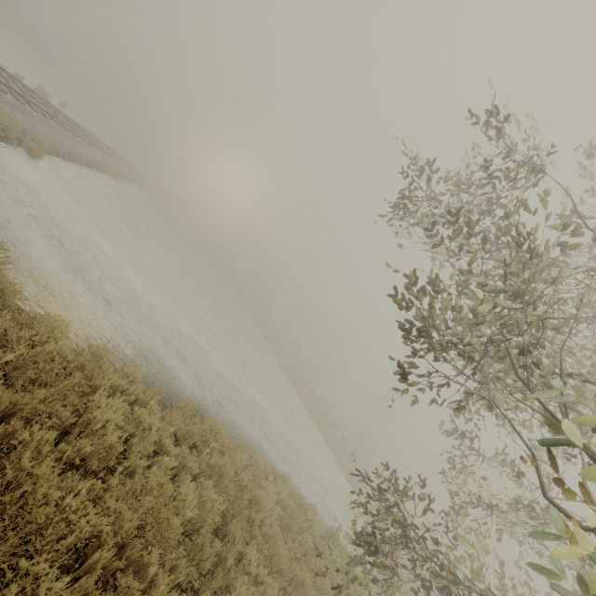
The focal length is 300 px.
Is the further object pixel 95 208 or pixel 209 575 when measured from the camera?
pixel 95 208

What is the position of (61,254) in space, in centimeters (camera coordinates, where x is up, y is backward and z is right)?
(124, -852, -675)

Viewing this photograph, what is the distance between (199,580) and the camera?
15.0 feet

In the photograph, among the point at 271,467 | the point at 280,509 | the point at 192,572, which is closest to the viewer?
the point at 192,572

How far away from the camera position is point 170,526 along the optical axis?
454 cm

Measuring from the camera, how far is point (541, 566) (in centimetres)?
183

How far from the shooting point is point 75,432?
4.18m

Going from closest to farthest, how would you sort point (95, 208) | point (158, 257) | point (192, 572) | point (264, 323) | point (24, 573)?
point (24, 573) → point (192, 572) → point (95, 208) → point (158, 257) → point (264, 323)

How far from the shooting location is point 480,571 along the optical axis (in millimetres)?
5828

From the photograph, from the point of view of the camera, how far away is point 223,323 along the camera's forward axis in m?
25.4

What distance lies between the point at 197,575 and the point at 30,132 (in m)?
16.5

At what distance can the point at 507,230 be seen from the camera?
4.16 metres

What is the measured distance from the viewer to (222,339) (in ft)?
65.9

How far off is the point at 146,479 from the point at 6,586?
83.7 inches

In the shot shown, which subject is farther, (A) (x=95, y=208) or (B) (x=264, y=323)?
(B) (x=264, y=323)

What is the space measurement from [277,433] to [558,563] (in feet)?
47.5

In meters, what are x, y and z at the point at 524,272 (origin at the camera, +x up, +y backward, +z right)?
(0.30, -3.46, 2.63)

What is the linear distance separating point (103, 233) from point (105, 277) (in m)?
5.28

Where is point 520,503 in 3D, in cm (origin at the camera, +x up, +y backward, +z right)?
(-474, -688, 513)

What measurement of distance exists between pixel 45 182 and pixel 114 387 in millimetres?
11164

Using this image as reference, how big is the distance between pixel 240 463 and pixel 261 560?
2.90 meters

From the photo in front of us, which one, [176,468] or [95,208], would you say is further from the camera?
[95,208]
